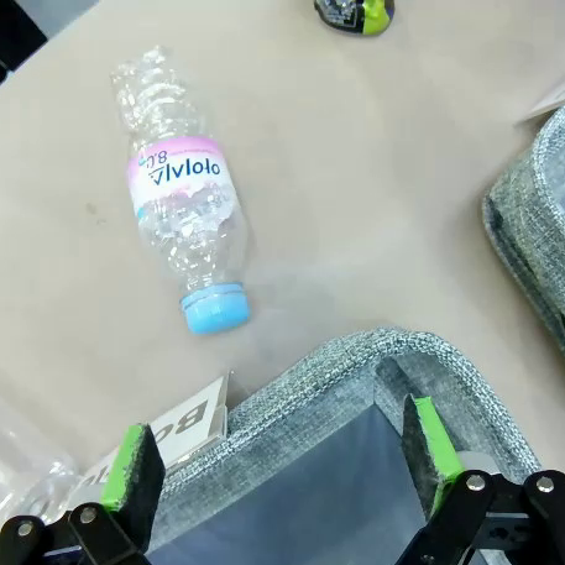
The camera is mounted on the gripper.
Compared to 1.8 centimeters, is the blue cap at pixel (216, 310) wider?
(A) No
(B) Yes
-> (B) Yes
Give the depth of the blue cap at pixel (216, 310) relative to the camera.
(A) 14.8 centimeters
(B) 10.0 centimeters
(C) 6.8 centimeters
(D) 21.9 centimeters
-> (D) 21.9 centimeters
